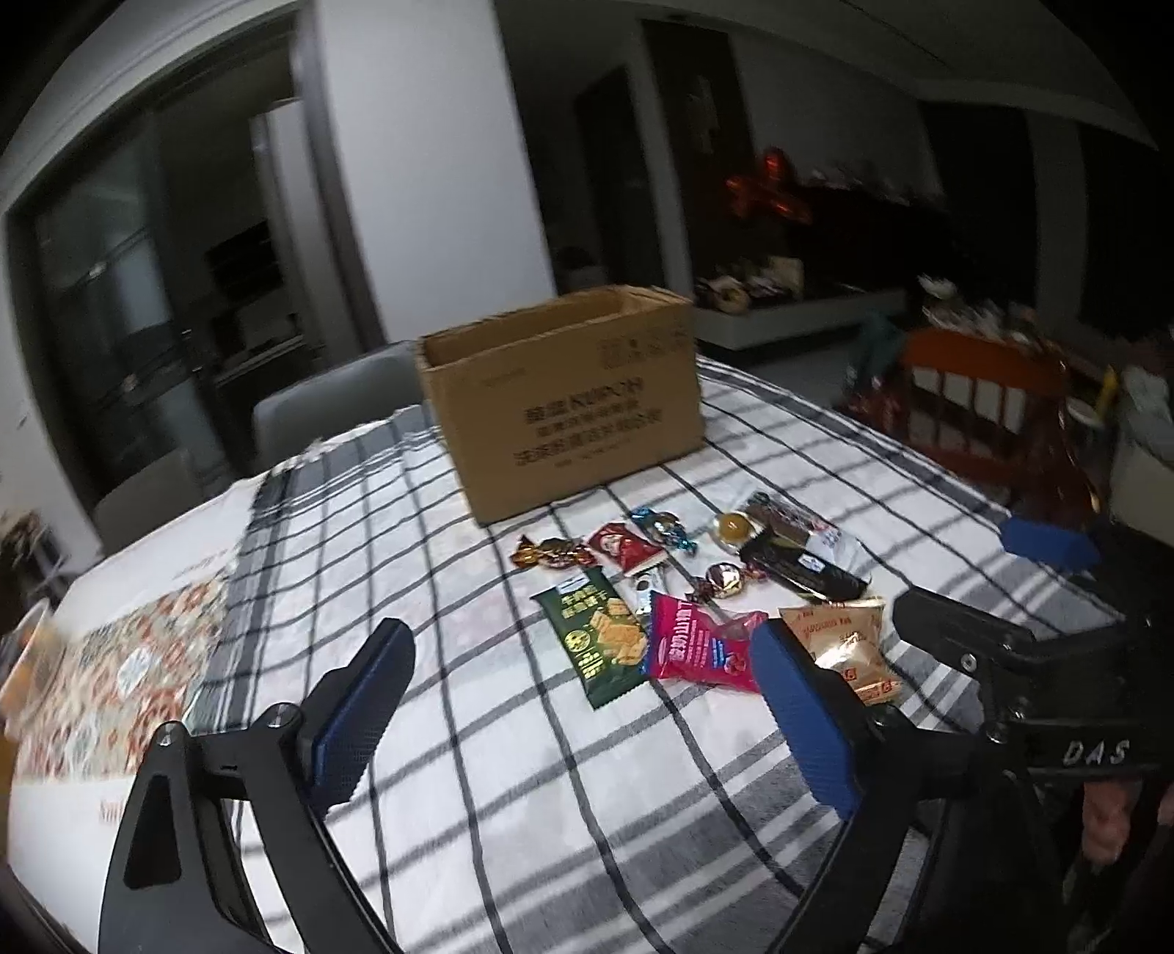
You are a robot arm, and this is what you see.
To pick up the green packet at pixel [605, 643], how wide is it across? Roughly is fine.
Approx. 4 cm.
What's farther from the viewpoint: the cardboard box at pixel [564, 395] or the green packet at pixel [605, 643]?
The cardboard box.
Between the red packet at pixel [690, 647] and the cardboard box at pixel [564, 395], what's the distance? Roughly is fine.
Approx. 22 cm.
